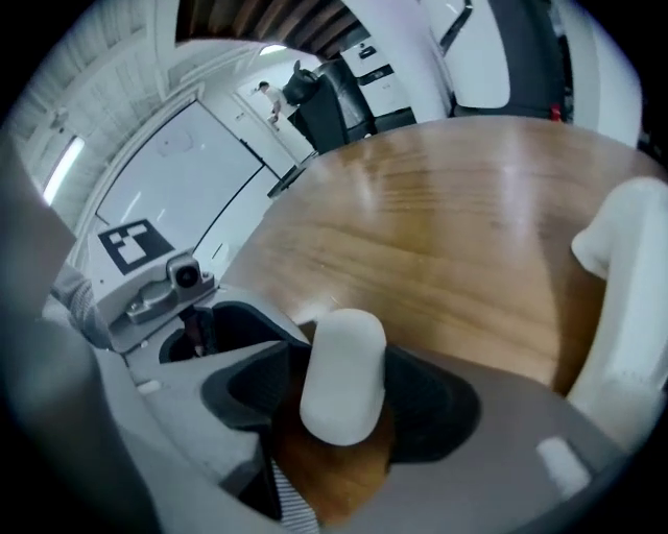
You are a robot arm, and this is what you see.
| estimated depth of point (314, 123) | 69.0cm |
| measured depth of point (209, 197) | 100.9cm |
| farther-by point (411, 147) vs point (385, 347) | 13.6cm |
| lens-to-point (471, 259) distance | 10.1cm |
| range to point (373, 169) | 25.0cm |
